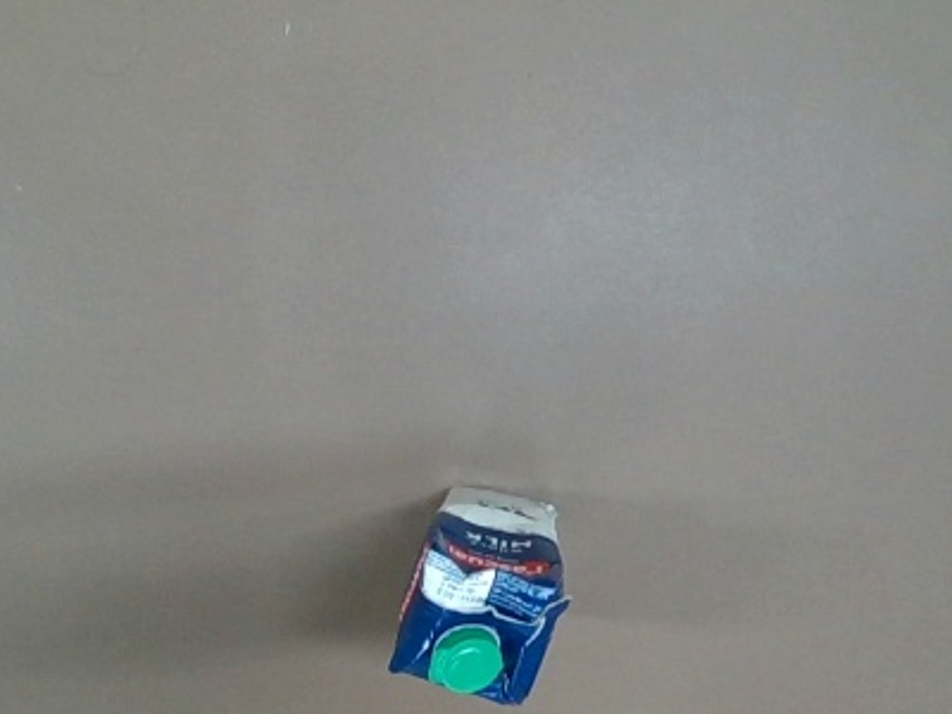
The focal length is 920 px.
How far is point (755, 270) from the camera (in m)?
0.610
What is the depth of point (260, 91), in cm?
59.3
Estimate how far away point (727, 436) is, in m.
0.621
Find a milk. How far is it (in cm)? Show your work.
Position in the image: (486, 617)
Endpoints: (415, 570), (558, 616)
Span in the image = √((558 − 415)² + (616 − 570)²) = 150 px
True span ≈ 7.0 cm
Depth = focal length × true span / span in the image = 920 × 7.0 / 150 = 42.9 cm
